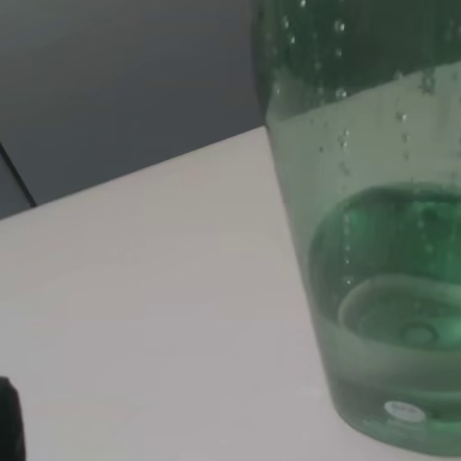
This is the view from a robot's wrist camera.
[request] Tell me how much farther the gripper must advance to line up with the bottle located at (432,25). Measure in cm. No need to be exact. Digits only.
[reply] 3
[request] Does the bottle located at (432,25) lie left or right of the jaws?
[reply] right
